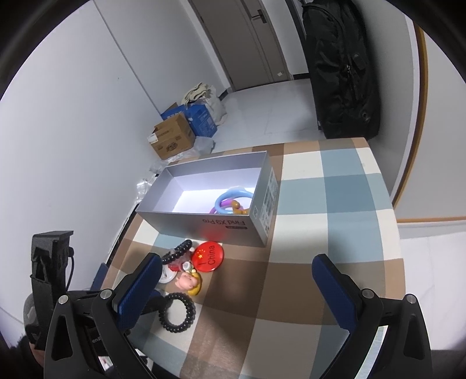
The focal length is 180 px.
Does the red badge @ (207, 257) fit in 2 centimeters of space side to side? no
Please identify which of the red badge @ (207, 257) and the grey box @ (177, 204) is nearest the camera. the red badge
